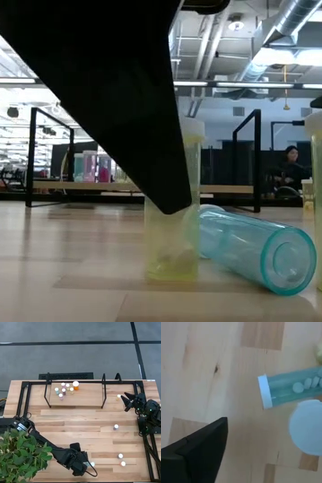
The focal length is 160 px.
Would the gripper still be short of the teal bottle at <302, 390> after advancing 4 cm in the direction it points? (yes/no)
no
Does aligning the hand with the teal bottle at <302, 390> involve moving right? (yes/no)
yes
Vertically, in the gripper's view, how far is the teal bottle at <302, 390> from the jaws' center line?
up 1.7 cm
